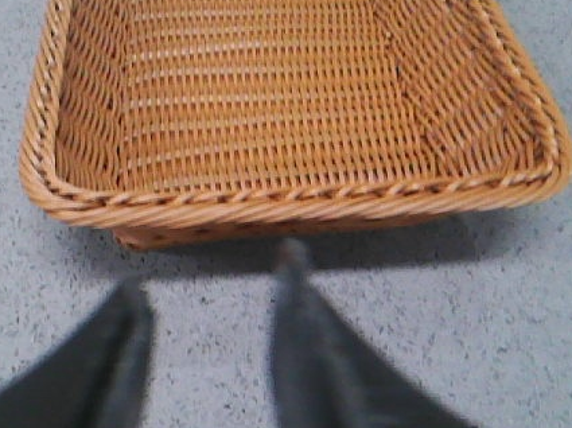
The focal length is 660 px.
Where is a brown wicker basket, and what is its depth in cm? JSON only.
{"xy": [290, 59], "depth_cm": 41.3}
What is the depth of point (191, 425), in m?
0.28
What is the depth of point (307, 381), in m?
0.10
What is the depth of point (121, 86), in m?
0.40
